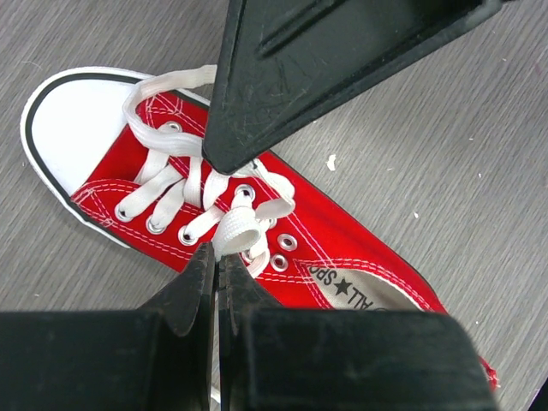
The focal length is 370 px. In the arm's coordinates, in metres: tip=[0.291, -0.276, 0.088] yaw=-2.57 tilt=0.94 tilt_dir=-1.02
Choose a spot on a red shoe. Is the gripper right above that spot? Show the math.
Red shoe: at (111, 130)
Spot straight below the gripper: (211, 245)
Gap right in the image ≈ -0.048 m
Gap up in the image ≈ 0.056 m
Image right, in the arm's axes = (cos(yaw), sin(yaw)) = (cos(-2.57), sin(-2.57)) = (-0.841, -0.541)
Image up, in the arm's axes = (-sin(yaw), cos(yaw)) = (0.541, -0.841)
Move = gap right × image right + gap up × image up = -0.048 × (-0.841, -0.541) + 0.056 × (0.541, -0.841) = (0.071, -0.021) m
Goal = tip + move = (0.291, -0.276) + (0.071, -0.021) = (0.362, -0.297) m
Length of the move = √(0.071² + (-0.021)²) = 0.074 m
Lined up (within 0.02 m)? 0.074 ≥ 0.02, so no
